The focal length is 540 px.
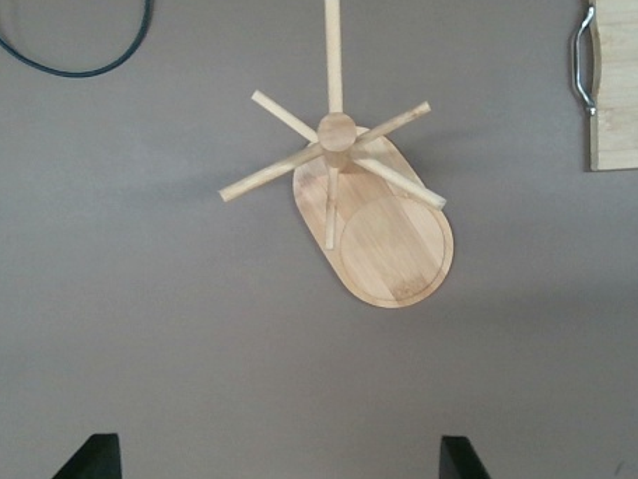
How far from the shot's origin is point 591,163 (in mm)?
616

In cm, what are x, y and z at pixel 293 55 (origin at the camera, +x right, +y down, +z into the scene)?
(-2.9, -20.6, 61.6)

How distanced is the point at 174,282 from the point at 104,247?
0.09 m

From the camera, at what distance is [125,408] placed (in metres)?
0.65

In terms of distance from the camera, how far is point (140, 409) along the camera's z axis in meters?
0.65

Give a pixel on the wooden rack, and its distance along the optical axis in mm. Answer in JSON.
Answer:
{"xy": [351, 188], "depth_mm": 616}

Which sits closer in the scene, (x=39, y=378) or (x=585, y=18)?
(x=585, y=18)

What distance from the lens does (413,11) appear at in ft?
2.00

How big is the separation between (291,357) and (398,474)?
7.62 inches

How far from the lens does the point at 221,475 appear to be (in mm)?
651

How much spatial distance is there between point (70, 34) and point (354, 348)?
19.10 inches

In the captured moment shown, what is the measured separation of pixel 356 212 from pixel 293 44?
0.658 feet

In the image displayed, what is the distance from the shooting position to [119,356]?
643 millimetres

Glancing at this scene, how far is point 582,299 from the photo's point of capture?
2.062ft

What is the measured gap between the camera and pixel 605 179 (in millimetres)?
619

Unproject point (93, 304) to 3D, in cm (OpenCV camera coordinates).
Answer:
(-26.9, 7.8, 63.9)
